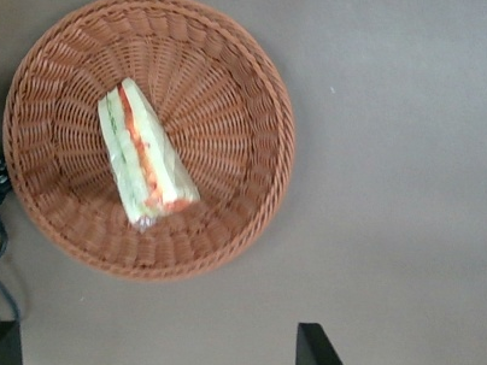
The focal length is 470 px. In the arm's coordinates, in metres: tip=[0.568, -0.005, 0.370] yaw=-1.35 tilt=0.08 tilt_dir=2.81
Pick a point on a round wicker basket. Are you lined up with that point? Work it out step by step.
Round wicker basket: pixel (250, 89)
Where the gripper would land: (197, 152)
Offset right in the image ≈ 0.056 m
Offset up in the image ≈ 0.068 m
Image right, in the arm's axes = (cos(yaw), sin(yaw)) = (cos(-1.35), sin(-1.35)) = (0.219, -0.976)
Image up, in the arm's axes = (-sin(yaw), cos(yaw)) = (0.976, 0.219)
Move = offset right · image right + offset up · image up = 0.056 · (0.219, -0.976) + 0.068 · (0.976, 0.219) = (0.079, -0.040) m
Target = tip + move = (0.568, -0.005) + (0.079, -0.040) = (0.647, -0.045) m
Length of the move = √(0.079² + (-0.040)²) = 0.089 m
Lined up (within 0.02 m)? 0.089 ≥ 0.02, so no
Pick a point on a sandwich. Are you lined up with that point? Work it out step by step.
Sandwich: pixel (146, 158)
Where the gripper would land: (197, 152)
Offset right in the image ≈ -0.043 m
Offset up in the image ≈ 0.010 m
Image right, in the arm's axes = (cos(yaw), sin(yaw)) = (cos(-1.35), sin(-1.35)) = (0.219, -0.976)
Image up, in the arm's axes = (-sin(yaw), cos(yaw)) = (0.976, 0.219)
Move = offset right · image right + offset up · image up = -0.043 · (0.219, -0.976) + 0.010 · (0.976, 0.219) = (0.000, 0.044) m
Target = tip + move = (0.568, -0.005) + (0.000, 0.044) = (0.568, 0.039) m
Length of the move = √(0.000² + 0.044²) = 0.044 m
Lined up (within 0.02 m)? 0.044 ≥ 0.02, so no
